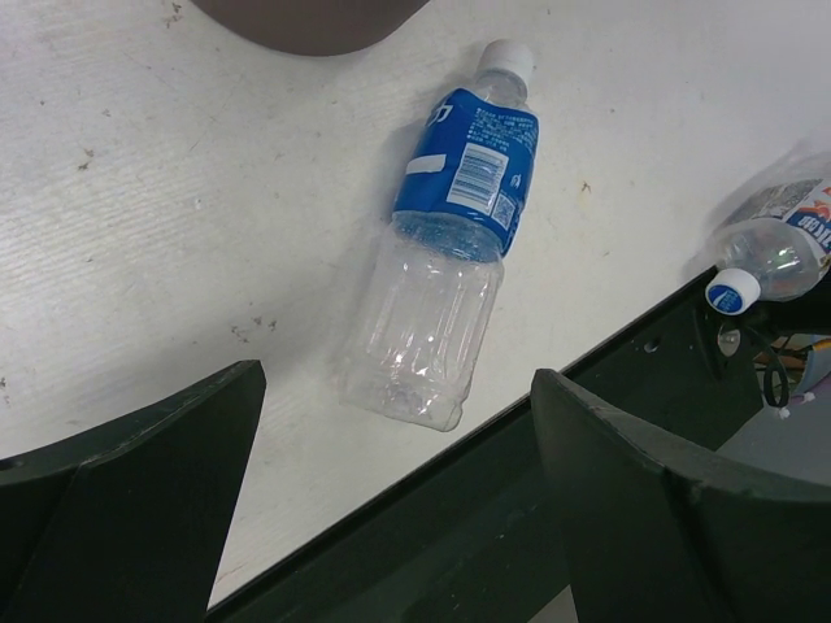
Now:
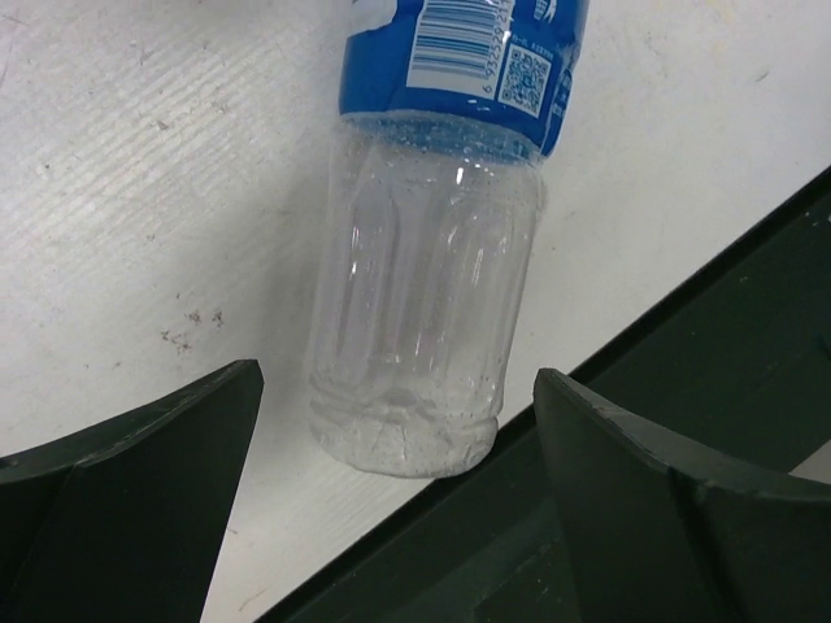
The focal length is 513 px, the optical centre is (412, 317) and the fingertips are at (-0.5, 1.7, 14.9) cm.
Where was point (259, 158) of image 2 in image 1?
[326, 229]
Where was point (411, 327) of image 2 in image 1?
[428, 326]
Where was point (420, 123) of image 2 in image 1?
[448, 221]
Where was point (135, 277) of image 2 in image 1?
[228, 283]
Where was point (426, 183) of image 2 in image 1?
[445, 254]
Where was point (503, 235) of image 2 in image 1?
[481, 289]
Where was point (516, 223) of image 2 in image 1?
[487, 285]
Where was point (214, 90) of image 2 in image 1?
[312, 184]
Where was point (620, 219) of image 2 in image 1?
[528, 318]
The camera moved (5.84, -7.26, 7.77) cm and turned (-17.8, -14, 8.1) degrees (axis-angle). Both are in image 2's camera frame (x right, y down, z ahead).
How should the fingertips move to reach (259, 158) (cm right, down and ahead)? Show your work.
Same point in image 1: (326, 229)
Lens distortion: small
Corrected for the turn = (326, 229) rotated by (17.8, 14, -8.1) degrees = (426, 58)
Disparity in x = 426 - 259 = 167 px
Pixels from centre = 426 - 412 = 14 px
Depth = (focal length × move right - pixels from centre × move ahead) / disparity = (513 × 5.84 - 14 × 7.77) / 167 = (2995.92 - 108.78) / 167 = 2887.14 / 167 = 17.3 cm
Right of the camera = (x - centre x) × depth / focal length = (259 - 412) × 17.3 / 513 = -5.2 cm
Down from the camera = (y - centre y) × depth / focal length = (158 - 317) × 17.3 / 513 = -5.4 cm
Offset = (right, down, depth) - fingertips = (-5.2, -5.4, 17.3) - (-0.5, 1.7, 14.9) = (-4.7, -7.1, 2.4) cm
Would the fingertips close on that exact spot? no
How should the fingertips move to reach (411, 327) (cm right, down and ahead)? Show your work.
Same point in image 1: (428, 326)
Lens distortion: small
Corrected for the turn = (428, 326) rotated by (17.8, 14, -8.1) degrees = (551, 147)
Disparity in y = 147 - 327 = -180 px
Pixels from centre = 147 - 317 = -170 px
Depth = (focal length × move down - pixels from centre × move ahead) / disparity = (513 × (-7.26) - (-170) × 7.77) / (-180) = (-3724.38 - (-1320.9)) / (-180) = -2403.48 / (-180) = 13.4 cm
Right of the camera = (x - centre x) × depth / focal length = (411 - 412) × 13.4 / 513 = 0.0 cm
Down from the camera = (y - centre y) × depth / focal length = (327 - 317) × 13.4 / 513 = 0.3 cm
Offset = (right, down, depth) - fingertips = (0.0, 0.3, 13.4) - (-0.5, 1.7, 14.9) = (0.5, -1.4, -1.5) cm
Would the fingertips close on that exact spot? no
